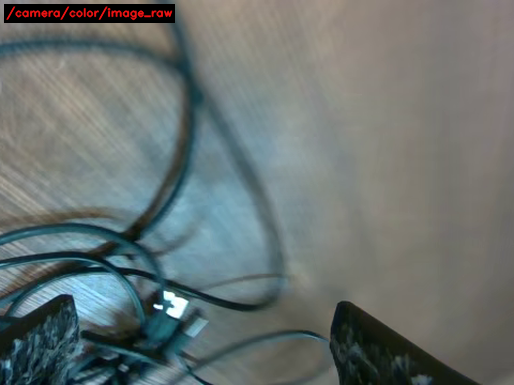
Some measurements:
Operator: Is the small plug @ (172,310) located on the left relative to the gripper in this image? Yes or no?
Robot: yes
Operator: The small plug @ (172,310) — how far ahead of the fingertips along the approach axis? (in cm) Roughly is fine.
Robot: about 7 cm
